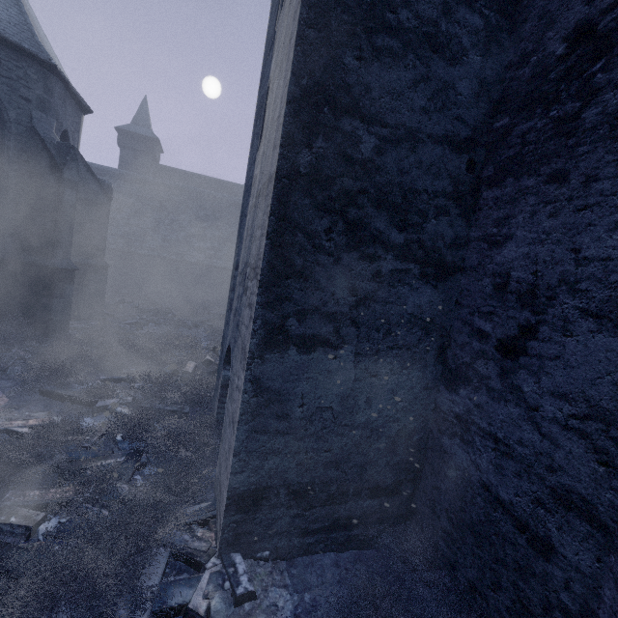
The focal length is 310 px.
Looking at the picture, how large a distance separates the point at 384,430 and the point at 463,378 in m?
1.10

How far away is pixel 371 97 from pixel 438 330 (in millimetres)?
2676

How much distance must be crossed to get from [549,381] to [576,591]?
1.54 m

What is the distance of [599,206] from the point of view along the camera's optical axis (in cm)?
251

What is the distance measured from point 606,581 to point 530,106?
4.15 m

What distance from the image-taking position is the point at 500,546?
291cm

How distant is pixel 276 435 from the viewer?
3.28m

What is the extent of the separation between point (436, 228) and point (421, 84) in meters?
1.51

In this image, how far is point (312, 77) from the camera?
9.61 ft

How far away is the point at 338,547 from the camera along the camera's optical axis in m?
3.72

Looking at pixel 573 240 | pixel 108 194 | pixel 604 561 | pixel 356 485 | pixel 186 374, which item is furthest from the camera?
pixel 108 194

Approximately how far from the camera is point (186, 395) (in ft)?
22.4

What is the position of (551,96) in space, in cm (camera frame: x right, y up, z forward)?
(236, 207, 301)

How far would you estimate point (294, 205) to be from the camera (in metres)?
3.03

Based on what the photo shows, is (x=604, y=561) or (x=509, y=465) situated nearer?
(x=604, y=561)

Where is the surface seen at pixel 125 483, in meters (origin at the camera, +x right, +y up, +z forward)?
(-2.37, -2.24, 3.98)

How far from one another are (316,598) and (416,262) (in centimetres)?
371

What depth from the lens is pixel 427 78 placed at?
3303 millimetres

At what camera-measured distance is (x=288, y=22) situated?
11.2 ft

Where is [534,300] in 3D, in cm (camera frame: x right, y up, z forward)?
(212, 8, 291)

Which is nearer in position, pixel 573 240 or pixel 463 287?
pixel 573 240

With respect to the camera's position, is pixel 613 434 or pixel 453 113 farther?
pixel 453 113

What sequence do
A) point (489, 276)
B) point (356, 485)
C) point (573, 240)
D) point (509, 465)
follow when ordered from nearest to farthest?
point (573, 240), point (509, 465), point (489, 276), point (356, 485)
